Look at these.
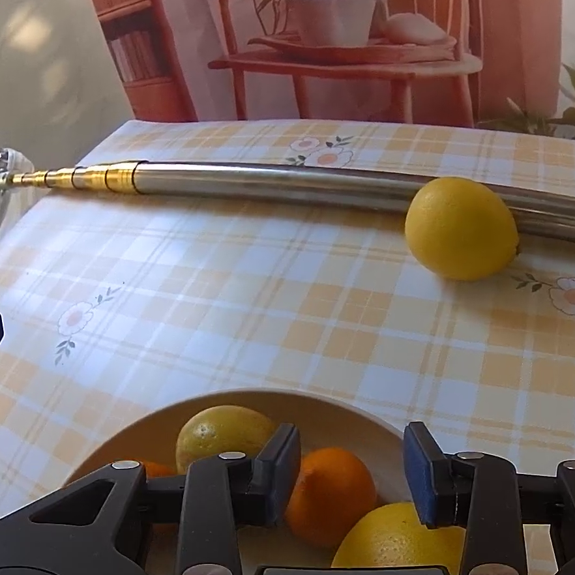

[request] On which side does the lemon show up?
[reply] right
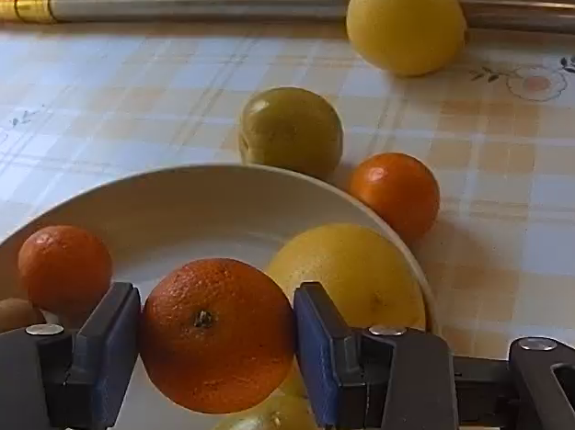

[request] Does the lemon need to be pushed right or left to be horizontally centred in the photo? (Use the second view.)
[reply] left
